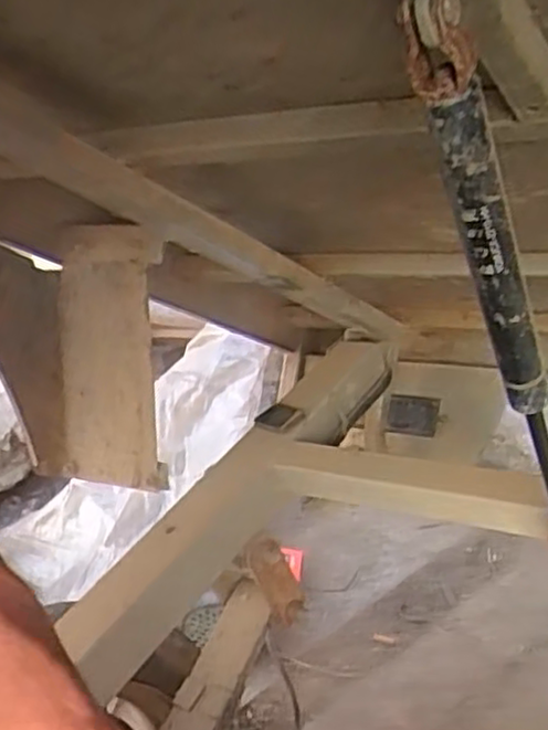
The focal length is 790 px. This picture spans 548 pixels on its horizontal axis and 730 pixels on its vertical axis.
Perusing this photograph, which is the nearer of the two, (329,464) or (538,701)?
(329,464)

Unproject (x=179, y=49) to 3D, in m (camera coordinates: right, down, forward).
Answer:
(-0.046, -0.157, 0.424)

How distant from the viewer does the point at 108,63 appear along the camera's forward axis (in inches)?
17.62

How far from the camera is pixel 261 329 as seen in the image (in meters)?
0.98

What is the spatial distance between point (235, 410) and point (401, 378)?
436mm

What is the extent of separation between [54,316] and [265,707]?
626 mm

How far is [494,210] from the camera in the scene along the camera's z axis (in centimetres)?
32.5

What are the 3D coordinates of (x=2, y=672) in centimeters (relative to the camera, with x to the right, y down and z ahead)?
(-8.9, 10.1, 25.6)

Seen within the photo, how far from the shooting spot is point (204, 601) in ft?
3.42

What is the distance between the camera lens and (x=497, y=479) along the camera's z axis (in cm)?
60.8

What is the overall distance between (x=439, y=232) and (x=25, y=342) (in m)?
0.37

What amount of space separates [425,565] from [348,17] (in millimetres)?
1068

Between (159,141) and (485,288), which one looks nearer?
(485,288)

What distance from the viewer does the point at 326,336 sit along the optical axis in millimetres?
1038

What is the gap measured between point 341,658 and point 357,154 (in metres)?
0.86

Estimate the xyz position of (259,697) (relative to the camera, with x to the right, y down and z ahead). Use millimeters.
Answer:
(-22, 462, 1055)

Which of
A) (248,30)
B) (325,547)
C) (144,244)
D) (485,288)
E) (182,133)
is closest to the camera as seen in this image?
(485,288)

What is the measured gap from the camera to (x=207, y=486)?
685 millimetres

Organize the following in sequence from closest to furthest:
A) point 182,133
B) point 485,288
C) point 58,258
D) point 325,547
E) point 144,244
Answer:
point 485,288, point 182,133, point 144,244, point 58,258, point 325,547

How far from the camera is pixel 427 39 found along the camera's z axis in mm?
282

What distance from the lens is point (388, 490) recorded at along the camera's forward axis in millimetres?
630

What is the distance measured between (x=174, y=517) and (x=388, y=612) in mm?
667

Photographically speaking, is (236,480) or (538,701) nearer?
(236,480)
